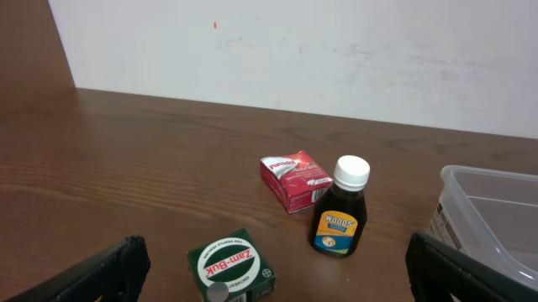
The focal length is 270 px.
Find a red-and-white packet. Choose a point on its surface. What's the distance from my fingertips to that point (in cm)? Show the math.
Where the fingertips would meet: at (268, 248), depth ≈ 9.5 cm
Red-and-white packet: at (298, 180), depth ≈ 34.4 cm
Forward = object depth - fingertip depth = 34.4 - 9.5 = 24.9 cm
Right of the fingertips ≈ 3.4 cm
Down from the fingertips ≈ 0.3 cm
Total distance = sqrt(forward^2 + right^2 + down^2) = sqrt(24.9^2 + 3.4^2 + 0.3^2) = 25.1 cm
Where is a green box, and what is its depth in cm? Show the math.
Location: (227, 262)
Opposite edges: (198, 286), (263, 258)
Span in pixels = sqrt((263 - 198)^2 + (286 - 258)^2) = 71 px
Actual span ≈ 6.1 cm
Distance = focal length * actual span / span in pixels = 270 * 6.1 / 71 = 23.2 cm
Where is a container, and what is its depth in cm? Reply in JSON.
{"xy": [496, 216], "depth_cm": 29.7}
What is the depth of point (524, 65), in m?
0.506
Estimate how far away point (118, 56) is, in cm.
59.9
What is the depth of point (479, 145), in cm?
53.7
